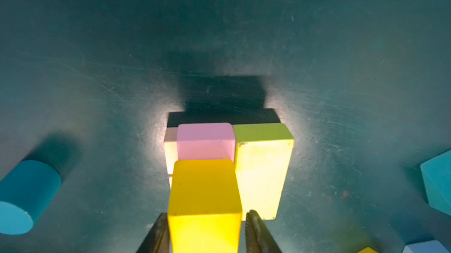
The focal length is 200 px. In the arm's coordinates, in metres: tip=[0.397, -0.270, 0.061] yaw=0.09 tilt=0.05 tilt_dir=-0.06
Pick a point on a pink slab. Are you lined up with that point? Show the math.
Pink slab: pixel (205, 140)
Going straight down, the gripper lands at: (204, 224)
Gap right in the picture ~ 0.001 m
Gap up in the picture ~ 0.027 m
Picture right, in the arm's axes = (cos(yaw), sin(yaw)) = (cos(0.09), sin(0.09)) = (0.996, 0.090)
Picture up, in the arm's axes = (-sin(yaw), cos(yaw)) = (-0.090, 0.996)
Move = gap right * picture right + gap up * picture up = 0.001 * (0.996, 0.090) + 0.027 * (-0.090, 0.996) = (-0.001, 0.027) m
Target = tip + move = (0.397, -0.270) + (-0.001, 0.027) = (0.396, -0.243) m
Distance to move = sqrt((-0.001)**2 + 0.027**2) = 0.027 m
Lined up (within 0.02 m)? 0.027 >= 0.02, so no
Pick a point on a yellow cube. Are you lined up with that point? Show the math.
Yellow cube: pixel (205, 206)
Going straight down, the gripper lands at: (204, 224)
Gap right in the picture ~ 0.000 m
Gap up in the picture ~ 0.015 m
Picture right, in the arm's axes = (cos(yaw), sin(yaw)) = (cos(0.09), sin(0.09)) = (0.996, 0.090)
Picture up, in the arm's axes = (-sin(yaw), cos(yaw)) = (-0.090, 0.996)
Move = gap right * picture right + gap up * picture up = 0.000 * (0.996, 0.090) + 0.015 * (-0.090, 0.996) = (-0.001, 0.015) m
Target = tip + move = (0.397, -0.270) + (-0.001, 0.015) = (0.396, -0.255) m
Distance to move = sqrt((-0.001)**2 + 0.015**2) = 0.015 m
Lined up (within 0.02 m)? 0.015 < 0.02, so yes
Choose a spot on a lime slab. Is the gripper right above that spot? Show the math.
Lime slab: pixel (262, 172)
Going straight down, the gripper lands at: (204, 224)
Gap right in the picture ~ 0.034 m
Gap up in the picture ~ 0.006 m
Picture right, in the arm's axes = (cos(yaw), sin(yaw)) = (cos(0.09), sin(0.09)) = (0.996, 0.090)
Picture up, in the arm's axes = (-sin(yaw), cos(yaw)) = (-0.090, 0.996)
Move = gap right * picture right + gap up * picture up = 0.034 * (0.996, 0.090) + 0.006 * (-0.090, 0.996) = (0.033, 0.009) m
Target = tip + move = (0.397, -0.270) + (0.033, 0.009) = (0.430, -0.261) m
Distance to move = sqrt(0.033**2 + 0.009**2) = 0.034 m
Lined up (within 0.02 m)? 0.034 >= 0.02, so no
